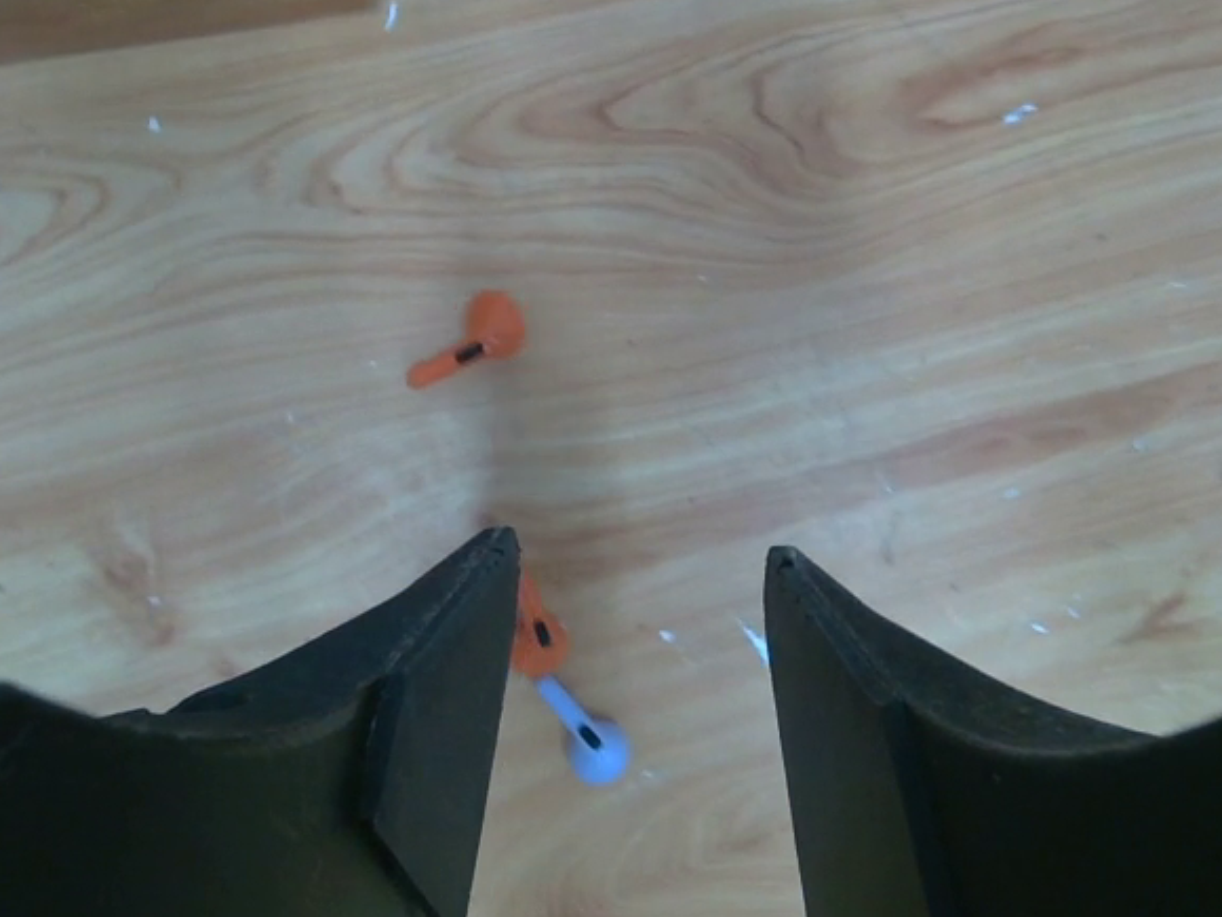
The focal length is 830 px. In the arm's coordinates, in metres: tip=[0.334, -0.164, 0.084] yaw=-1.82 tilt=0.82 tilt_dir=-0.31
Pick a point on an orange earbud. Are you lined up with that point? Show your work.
Orange earbud: pixel (483, 342)
Where the gripper would land if lowered vertically: (619, 507)
Error right in the image ≈ -0.037 m
Error up in the image ≈ 0.042 m
Image right, in the arm's axes = (cos(yaw), sin(yaw)) = (cos(-1.82), sin(-1.82)) = (-0.247, -0.969)
Image up, in the arm's axes = (-sin(yaw), cos(yaw)) = (0.969, -0.247)
Move = error right · image right + error up · image up = -0.037 · (-0.247, -0.969) + 0.042 · (0.969, -0.247) = (0.050, 0.025) m
Goal = tip + move = (0.334, -0.164) + (0.050, 0.025) = (0.384, -0.139) m
Length of the move = √(0.050² + 0.025²) = 0.056 m
Lined up (within 0.02 m)? 0.056 ≥ 0.02, so no
